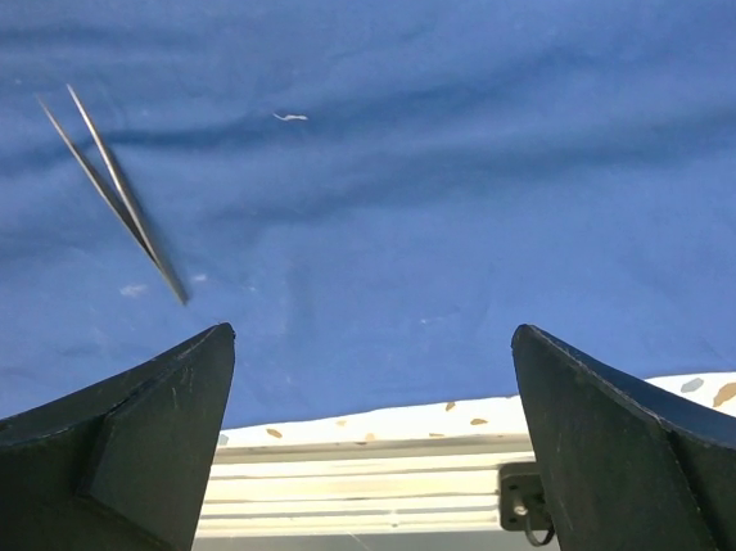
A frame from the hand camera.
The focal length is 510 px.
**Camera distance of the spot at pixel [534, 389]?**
12.8cm

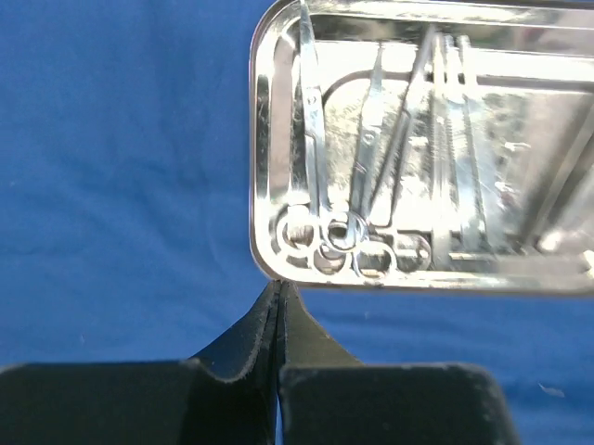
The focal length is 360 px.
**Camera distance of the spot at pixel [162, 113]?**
19.6cm

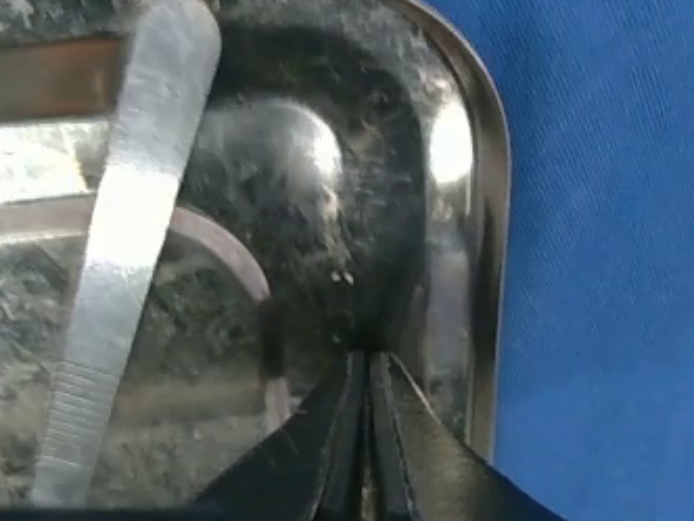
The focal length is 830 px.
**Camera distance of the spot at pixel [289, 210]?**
12.6cm

